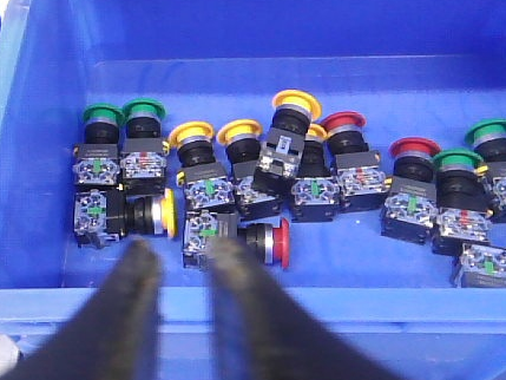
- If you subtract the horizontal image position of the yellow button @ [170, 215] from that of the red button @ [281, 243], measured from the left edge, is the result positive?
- yes
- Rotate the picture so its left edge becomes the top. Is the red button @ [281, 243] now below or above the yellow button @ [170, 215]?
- below
